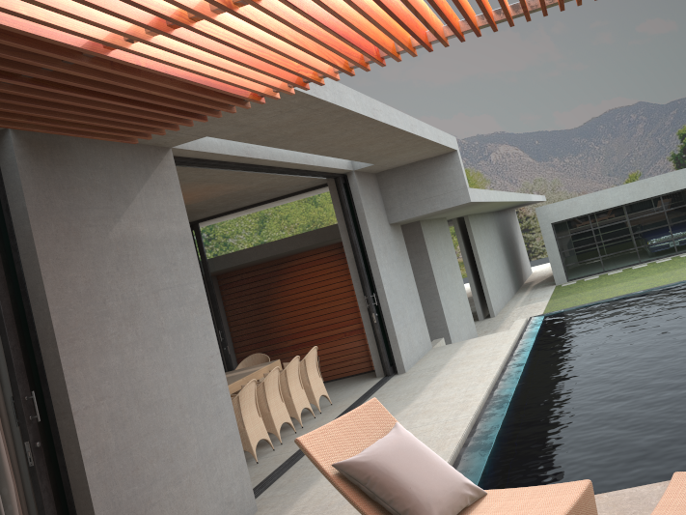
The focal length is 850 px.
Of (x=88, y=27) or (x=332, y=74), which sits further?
(x=332, y=74)

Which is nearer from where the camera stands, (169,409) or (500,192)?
(169,409)

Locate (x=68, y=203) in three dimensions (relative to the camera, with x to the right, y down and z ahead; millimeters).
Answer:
(-1904, -384, 6076)

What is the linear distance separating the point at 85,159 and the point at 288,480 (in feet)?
12.5

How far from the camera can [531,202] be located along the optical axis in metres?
31.7

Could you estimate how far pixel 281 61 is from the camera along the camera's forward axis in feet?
16.3

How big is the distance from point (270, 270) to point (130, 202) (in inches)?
472

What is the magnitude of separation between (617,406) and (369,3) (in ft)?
16.1

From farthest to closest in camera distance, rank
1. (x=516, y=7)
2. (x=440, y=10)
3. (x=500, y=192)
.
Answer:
(x=500, y=192)
(x=516, y=7)
(x=440, y=10)

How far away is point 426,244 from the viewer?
692 inches

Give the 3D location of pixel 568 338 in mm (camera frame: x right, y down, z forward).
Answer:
(3299, 1182, 12438)

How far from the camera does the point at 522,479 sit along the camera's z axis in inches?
254

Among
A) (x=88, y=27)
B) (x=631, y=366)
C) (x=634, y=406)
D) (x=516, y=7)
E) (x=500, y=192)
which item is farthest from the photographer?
(x=500, y=192)

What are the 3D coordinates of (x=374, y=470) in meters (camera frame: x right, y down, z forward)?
(0.15, 0.98, 4.07)

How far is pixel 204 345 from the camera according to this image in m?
7.47

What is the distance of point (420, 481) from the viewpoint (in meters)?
4.08

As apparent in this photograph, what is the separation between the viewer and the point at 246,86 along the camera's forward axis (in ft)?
17.4

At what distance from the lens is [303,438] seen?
4176 millimetres

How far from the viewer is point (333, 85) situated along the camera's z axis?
7.69m

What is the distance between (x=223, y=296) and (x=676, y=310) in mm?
10199

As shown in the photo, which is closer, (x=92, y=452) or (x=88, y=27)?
(x=88, y=27)

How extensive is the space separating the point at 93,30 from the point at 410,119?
7.57 m

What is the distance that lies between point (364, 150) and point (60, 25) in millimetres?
8007
